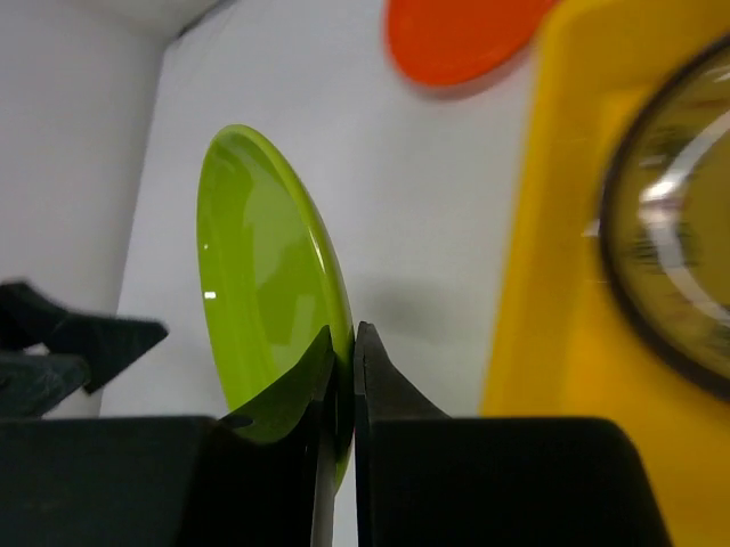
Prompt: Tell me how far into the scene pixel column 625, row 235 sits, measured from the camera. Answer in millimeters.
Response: 203 mm

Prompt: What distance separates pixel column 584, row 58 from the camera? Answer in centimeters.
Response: 20.9 cm

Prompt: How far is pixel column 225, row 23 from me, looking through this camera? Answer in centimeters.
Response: 59.1 cm

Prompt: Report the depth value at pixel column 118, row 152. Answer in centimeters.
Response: 74.6 cm

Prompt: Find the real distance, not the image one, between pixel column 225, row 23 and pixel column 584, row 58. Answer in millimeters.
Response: 533 mm

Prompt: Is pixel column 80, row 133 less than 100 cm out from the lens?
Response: Yes

